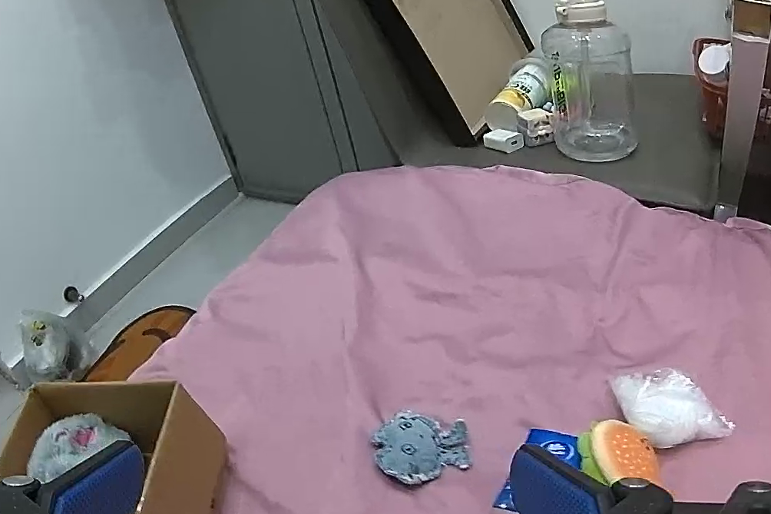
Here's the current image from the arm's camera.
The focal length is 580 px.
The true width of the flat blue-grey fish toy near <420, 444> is 2.7 inches.
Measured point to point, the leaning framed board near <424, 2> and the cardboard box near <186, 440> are 28.3 inches apart.
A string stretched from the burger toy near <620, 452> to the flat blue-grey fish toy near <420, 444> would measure 5.5 inches.
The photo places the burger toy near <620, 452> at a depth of 12.1 inches.
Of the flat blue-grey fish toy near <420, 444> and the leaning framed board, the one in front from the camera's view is the flat blue-grey fish toy.
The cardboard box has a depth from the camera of 15.0 inches.
